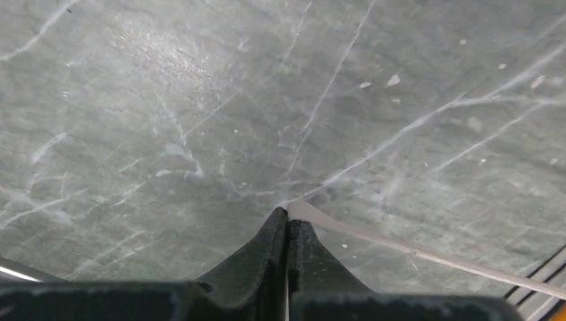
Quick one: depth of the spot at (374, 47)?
0.165 metres.
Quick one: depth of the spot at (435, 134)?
0.186 metres.
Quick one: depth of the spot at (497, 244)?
0.223 metres.
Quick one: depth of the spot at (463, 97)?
0.176 metres.
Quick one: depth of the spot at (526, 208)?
0.209 metres.
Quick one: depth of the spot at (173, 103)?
0.181 metres.
